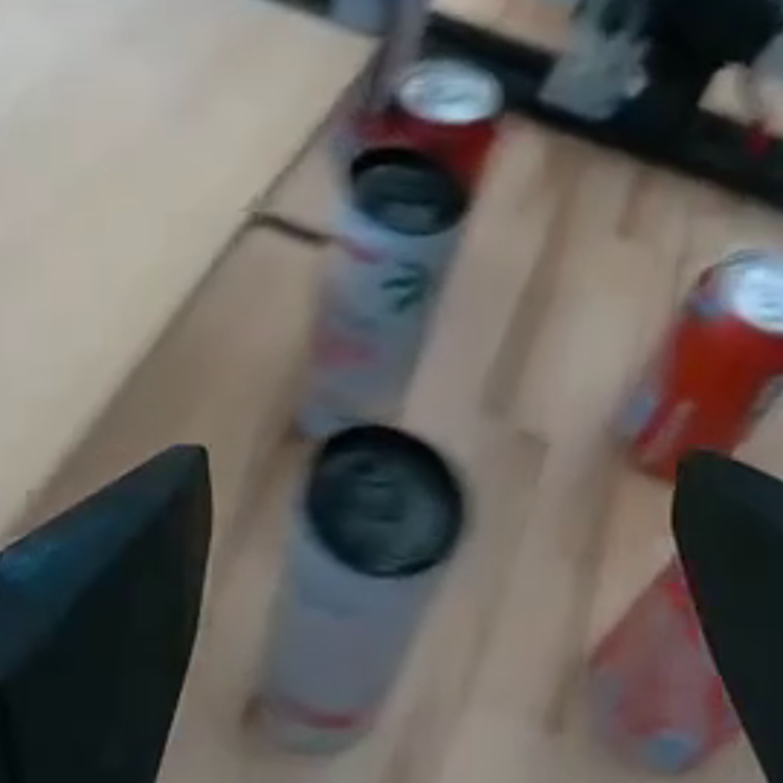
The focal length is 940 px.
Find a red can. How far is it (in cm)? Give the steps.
Location: (740, 343)
Edges: (669, 334), (775, 394)
Apparent size = √((775 - 669)² + (394 - 334)²) = 122 px
Actual size ≈ 5.5 cm
Distance from the camera = focal length × actual size / apparent size = 940 × 5.5 / 122 = 42.4 cm
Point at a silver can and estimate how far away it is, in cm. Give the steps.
Location: (404, 198)
Edges: (323, 283), (430, 310)
Apparent size = √((430 - 323)² + (310 - 283)²) = 110 px
Actual size ≈ 4.8 cm
Distance from the camera = focal length × actual size / apparent size = 940 × 4.8 / 110 = 41.0 cm
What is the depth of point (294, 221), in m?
0.591
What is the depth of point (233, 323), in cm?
53.0
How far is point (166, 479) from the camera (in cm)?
9.5
